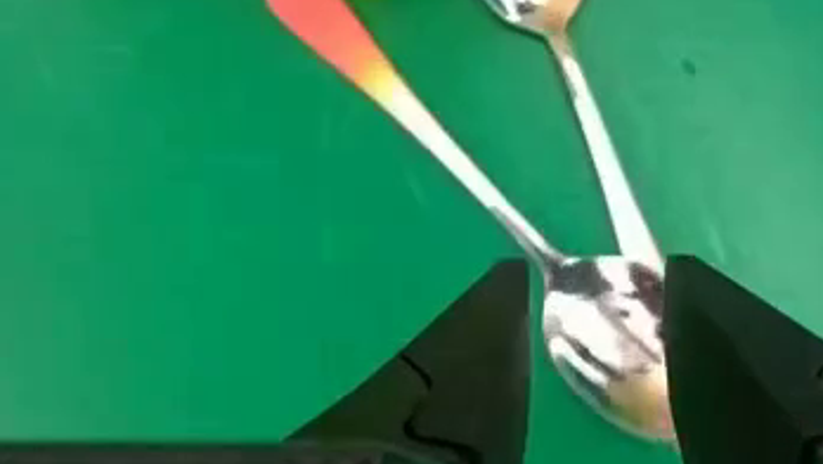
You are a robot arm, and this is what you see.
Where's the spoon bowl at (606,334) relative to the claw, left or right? Right, that's it.
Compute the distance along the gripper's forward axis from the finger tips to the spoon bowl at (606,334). Approximately 0.060 m.
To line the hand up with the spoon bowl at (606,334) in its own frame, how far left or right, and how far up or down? It's 0.012 m right and 0.046 m down.
